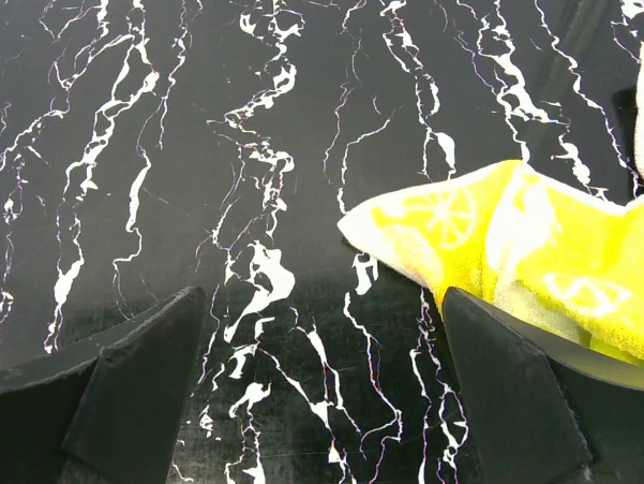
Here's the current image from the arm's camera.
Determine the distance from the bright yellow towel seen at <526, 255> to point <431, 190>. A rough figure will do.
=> 7 cm
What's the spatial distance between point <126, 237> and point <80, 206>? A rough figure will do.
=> 5 cm
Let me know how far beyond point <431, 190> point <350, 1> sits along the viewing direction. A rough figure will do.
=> 10 cm
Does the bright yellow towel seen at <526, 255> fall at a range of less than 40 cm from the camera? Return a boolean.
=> true
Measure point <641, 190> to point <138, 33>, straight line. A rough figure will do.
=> 38 cm
